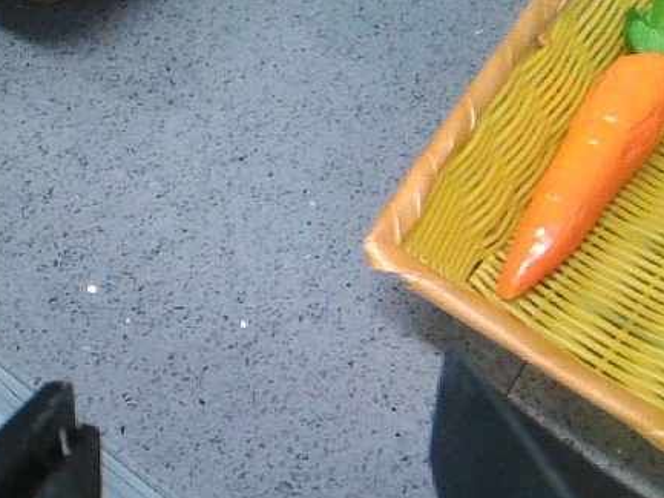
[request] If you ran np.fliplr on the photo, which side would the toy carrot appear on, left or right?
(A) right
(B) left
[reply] B
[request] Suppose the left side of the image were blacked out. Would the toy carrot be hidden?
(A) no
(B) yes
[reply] A
